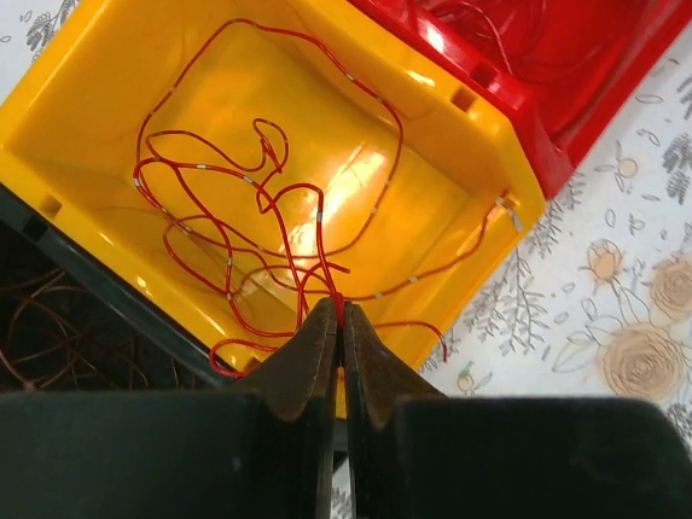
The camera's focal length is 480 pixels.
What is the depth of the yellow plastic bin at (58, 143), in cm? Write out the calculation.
Physical size: about 17.6 cm
Edge pixels: (72, 17), (460, 309)
Size in the image = sqrt((460 - 72)^2 + (309 - 17)^2) = 486 px
Depth = focal length * physical size / size in the image = 480 * 17.6 / 486 = 17.4 cm
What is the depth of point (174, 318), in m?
0.157
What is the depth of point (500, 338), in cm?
23.5
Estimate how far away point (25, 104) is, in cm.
15.8
